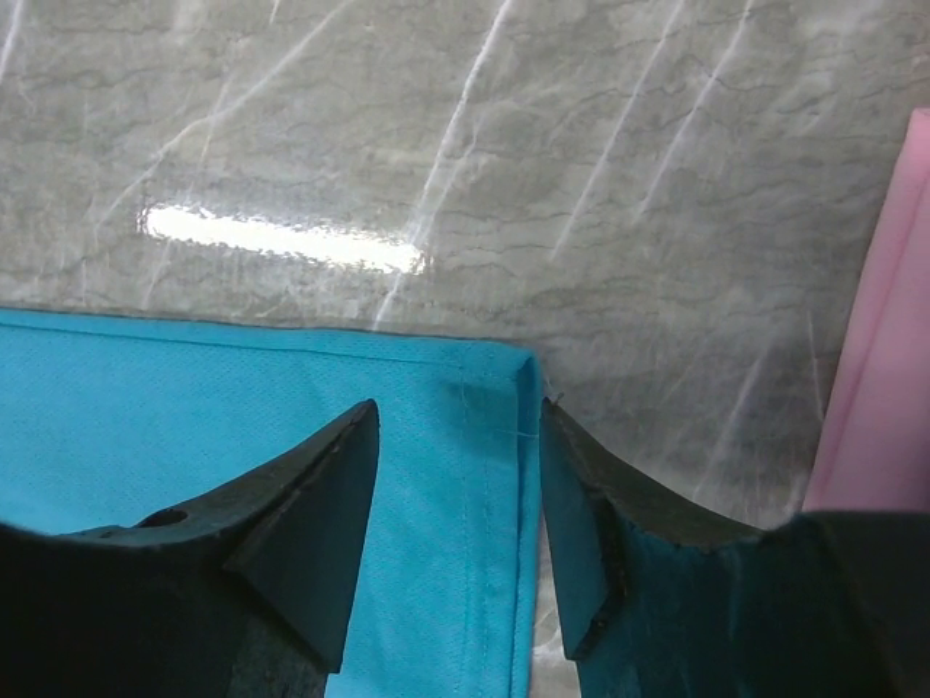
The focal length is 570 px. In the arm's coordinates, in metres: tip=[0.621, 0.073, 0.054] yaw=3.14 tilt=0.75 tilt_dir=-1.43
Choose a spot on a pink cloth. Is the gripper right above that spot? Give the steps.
Pink cloth: pixel (874, 454)
Spot straight below the gripper: (474, 391)
Error right in the picture ≈ 0.108 m
Error up in the picture ≈ -0.011 m
Picture right, in the arm's axes = (cos(yaw), sin(yaw)) = (cos(3.14), sin(3.14)) = (-1.000, 0.002)
Picture up, in the arm's axes = (-sin(yaw), cos(yaw)) = (-0.002, -1.000)
Move = error right · picture right + error up · picture up = 0.108 · (-1.000, 0.002) + (-0.011) · (-0.002, -1.000) = (-0.108, 0.011) m
Target = tip + move = (0.621, 0.073) + (-0.108, 0.011) = (0.513, 0.084) m
Length of the move = √((-0.108)² + 0.011²) = 0.109 m
Lined up (within 0.02 m)? 0.109 ≥ 0.02, so no
